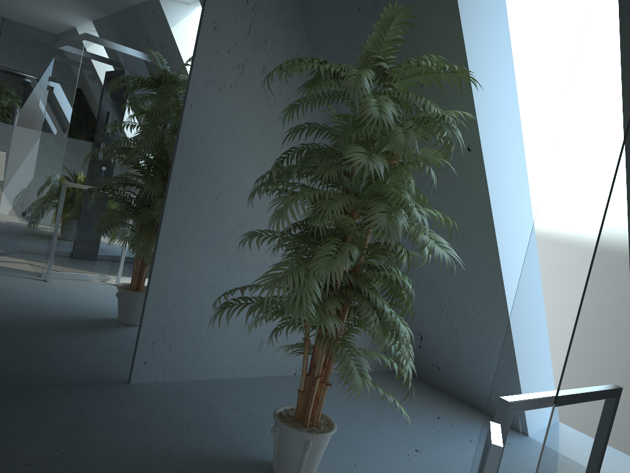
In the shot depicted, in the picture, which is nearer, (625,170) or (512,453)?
(625,170)

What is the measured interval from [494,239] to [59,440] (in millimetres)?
2259

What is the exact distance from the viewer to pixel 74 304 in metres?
2.74

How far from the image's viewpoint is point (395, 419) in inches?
131

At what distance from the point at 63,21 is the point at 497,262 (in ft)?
8.01

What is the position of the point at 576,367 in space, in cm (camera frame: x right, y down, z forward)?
(31, 16, 65)

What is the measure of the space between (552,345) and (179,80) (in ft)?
8.43

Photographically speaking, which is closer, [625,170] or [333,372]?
[625,170]

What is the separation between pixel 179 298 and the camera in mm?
3066

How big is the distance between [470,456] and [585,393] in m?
2.66

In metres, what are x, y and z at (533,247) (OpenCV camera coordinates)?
(0.26, 0.01, 0.66)

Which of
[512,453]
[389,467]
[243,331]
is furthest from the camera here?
[243,331]

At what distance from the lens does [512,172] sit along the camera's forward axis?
2834 mm

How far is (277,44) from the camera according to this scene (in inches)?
123

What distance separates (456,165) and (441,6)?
79 cm

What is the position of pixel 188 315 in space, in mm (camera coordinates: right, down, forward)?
(-723, 452, 3120)

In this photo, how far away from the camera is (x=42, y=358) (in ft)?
8.84

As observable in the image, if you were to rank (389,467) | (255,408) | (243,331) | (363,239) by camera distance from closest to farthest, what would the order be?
1. (363,239)
2. (389,467)
3. (255,408)
4. (243,331)

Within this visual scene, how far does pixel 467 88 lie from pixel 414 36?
1.20 feet

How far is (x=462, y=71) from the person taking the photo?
2.09 metres

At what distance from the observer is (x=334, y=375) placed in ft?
12.7

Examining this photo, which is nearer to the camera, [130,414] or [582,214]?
[582,214]

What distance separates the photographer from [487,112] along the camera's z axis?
2612 mm
